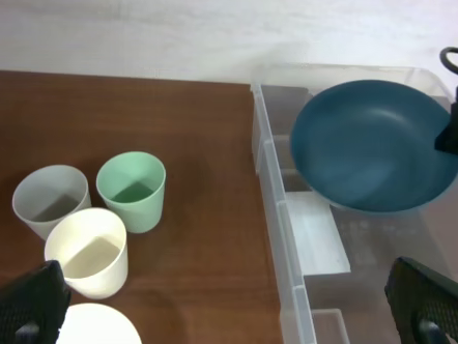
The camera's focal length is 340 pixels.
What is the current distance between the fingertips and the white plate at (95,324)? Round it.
approx. 29 cm
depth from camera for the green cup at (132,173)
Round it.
approx. 42 cm
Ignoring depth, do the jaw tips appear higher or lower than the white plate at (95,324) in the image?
higher
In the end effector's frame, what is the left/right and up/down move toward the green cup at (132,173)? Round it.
12 cm to the left and 13 cm down
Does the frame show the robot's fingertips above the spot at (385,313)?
yes
